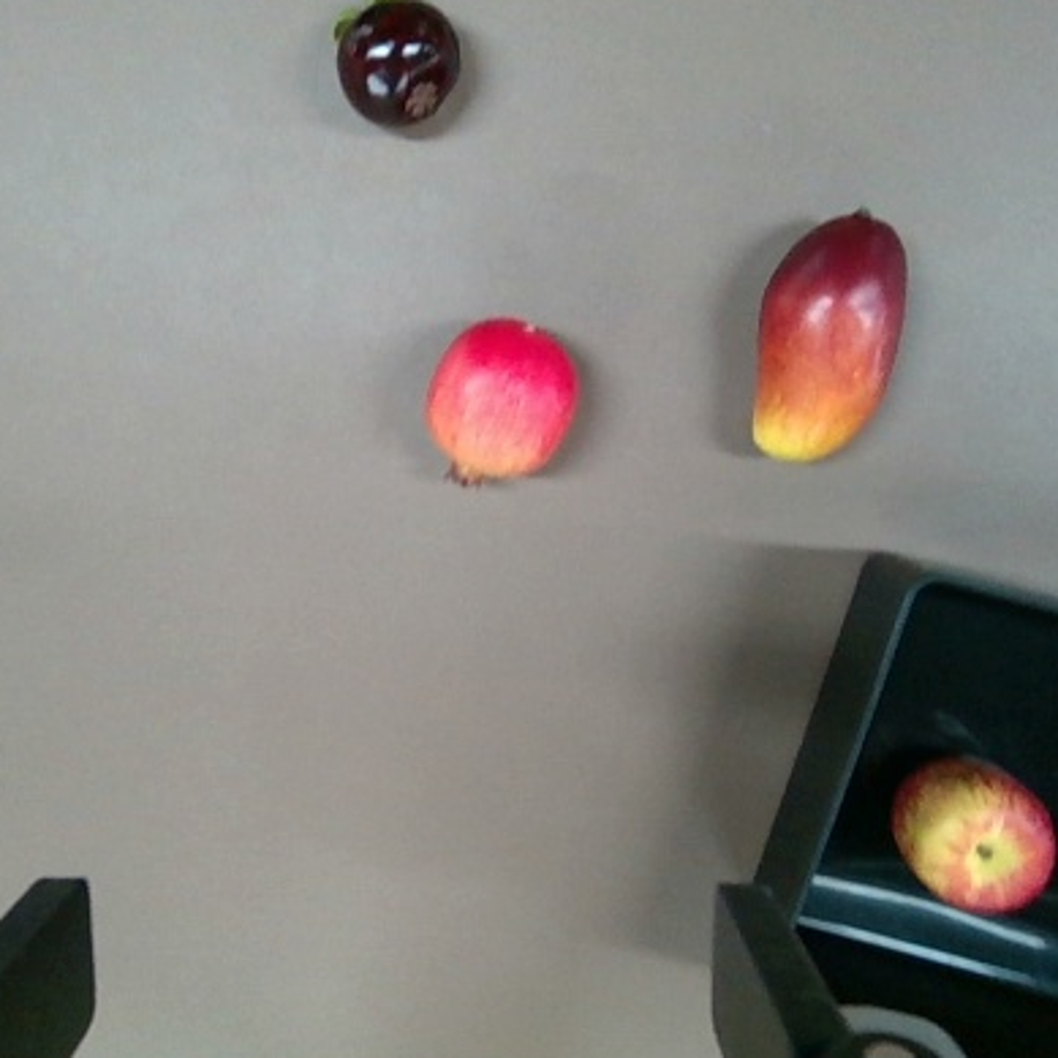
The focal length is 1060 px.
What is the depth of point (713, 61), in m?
0.531
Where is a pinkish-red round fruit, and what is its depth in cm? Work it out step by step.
Pixel: (504, 390)
Endpoints: (503, 319), (503, 477)
Apparent size = 477 - 319 = 158 px
Actual size ≈ 7.7 cm
Distance from the camera = focal length * actual size / apparent size = 1060 * 7.7 / 158 = 51.7 cm
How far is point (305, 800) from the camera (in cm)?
63.0
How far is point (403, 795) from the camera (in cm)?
62.2
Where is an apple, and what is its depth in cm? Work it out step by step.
Pixel: (977, 839)
Endpoints: (924, 883), (1020, 787)
Apparent size = sqrt((1020 - 924)^2 + (883 - 787)^2) = 136 px
Actual size ≈ 6.8 cm
Distance from the camera = focal length * actual size / apparent size = 1060 * 6.8 / 136 = 53.0 cm
